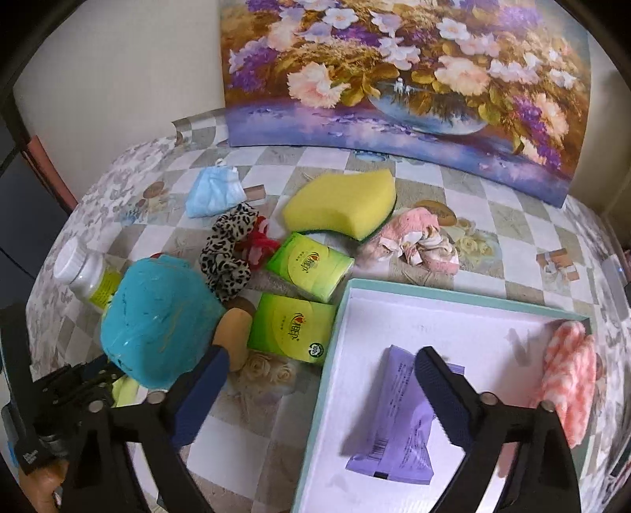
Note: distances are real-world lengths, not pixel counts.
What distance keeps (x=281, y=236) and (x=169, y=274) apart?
0.442ft

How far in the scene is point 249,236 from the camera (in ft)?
0.71

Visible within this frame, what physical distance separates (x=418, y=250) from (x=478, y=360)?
114 mm

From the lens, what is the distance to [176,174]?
0.34 m

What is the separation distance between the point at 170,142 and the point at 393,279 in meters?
0.56

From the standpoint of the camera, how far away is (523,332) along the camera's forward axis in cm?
17.3

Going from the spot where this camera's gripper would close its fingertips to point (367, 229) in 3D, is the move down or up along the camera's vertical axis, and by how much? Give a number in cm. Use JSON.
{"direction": "up", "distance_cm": 7.4}

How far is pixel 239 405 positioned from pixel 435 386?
0.515 feet

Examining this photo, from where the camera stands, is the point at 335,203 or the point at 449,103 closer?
the point at 335,203

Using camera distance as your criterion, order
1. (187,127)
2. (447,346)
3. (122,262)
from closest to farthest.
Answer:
(447,346) < (122,262) < (187,127)

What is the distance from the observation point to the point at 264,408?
6.74 inches

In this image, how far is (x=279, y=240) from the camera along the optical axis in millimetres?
248

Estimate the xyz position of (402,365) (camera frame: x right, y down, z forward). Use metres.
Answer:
(0.062, 0.065, 0.166)

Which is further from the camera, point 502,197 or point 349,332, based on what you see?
point 502,197

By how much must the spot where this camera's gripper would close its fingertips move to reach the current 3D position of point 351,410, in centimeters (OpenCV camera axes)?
(2.3, 6.4, 3.4)

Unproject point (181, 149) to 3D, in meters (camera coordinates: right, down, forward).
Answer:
(-0.286, -0.267, 0.390)

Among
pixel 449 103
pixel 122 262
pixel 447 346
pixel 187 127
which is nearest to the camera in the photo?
pixel 447 346

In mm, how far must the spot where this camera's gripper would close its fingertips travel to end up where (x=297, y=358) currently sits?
50

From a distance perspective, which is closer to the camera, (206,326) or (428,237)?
(206,326)

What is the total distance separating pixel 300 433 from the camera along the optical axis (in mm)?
160

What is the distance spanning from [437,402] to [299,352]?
0.11 meters

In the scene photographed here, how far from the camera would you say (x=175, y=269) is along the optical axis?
0.14m

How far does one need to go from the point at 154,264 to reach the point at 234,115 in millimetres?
307

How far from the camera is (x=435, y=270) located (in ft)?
0.71

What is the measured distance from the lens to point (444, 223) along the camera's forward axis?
0.24m

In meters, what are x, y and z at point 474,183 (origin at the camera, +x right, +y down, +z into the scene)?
(0.222, -0.135, 0.276)

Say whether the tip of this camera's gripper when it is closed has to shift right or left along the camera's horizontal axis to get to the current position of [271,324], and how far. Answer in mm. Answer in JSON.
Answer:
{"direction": "left", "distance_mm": 38}
